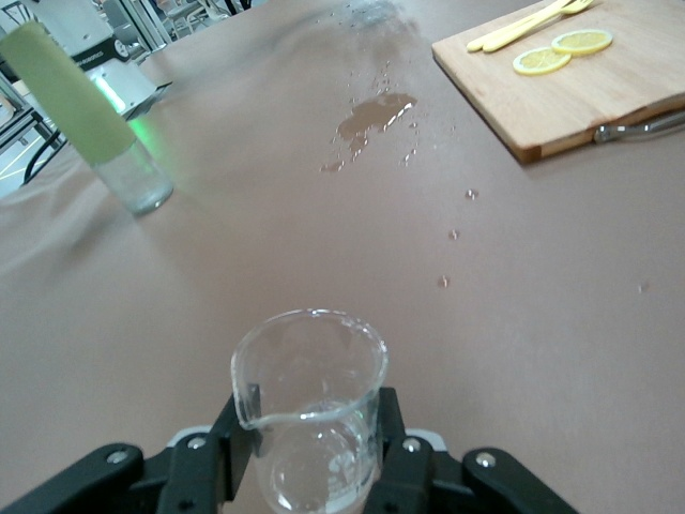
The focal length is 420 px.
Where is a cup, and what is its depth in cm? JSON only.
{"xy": [307, 369], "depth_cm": 17.6}
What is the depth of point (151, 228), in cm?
53.3
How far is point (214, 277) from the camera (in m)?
0.409
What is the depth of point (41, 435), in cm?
33.8
